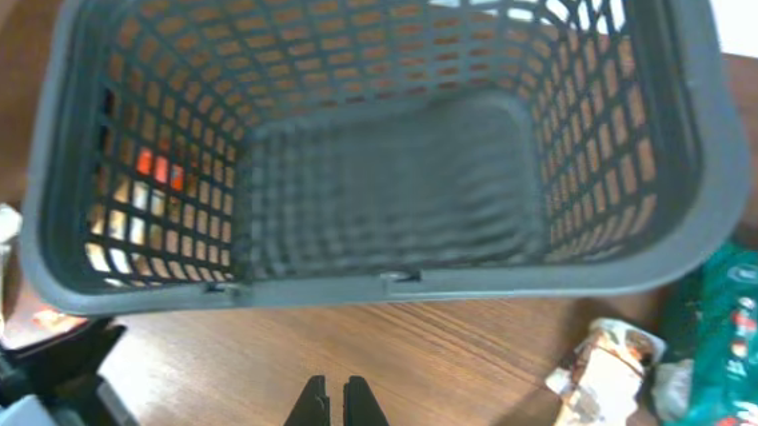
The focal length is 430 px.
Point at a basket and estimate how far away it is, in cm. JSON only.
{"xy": [330, 151], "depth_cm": 54.4}
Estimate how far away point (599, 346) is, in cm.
40.8
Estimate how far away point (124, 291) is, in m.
0.277
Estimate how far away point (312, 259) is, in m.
0.513
